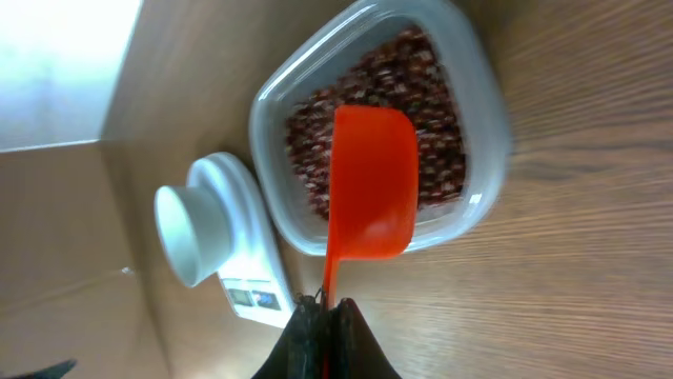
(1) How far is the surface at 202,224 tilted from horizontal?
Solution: 73°
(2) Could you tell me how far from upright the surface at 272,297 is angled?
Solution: 84°
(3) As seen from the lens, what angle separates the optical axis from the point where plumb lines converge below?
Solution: 48°
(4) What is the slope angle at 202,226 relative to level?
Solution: 74°
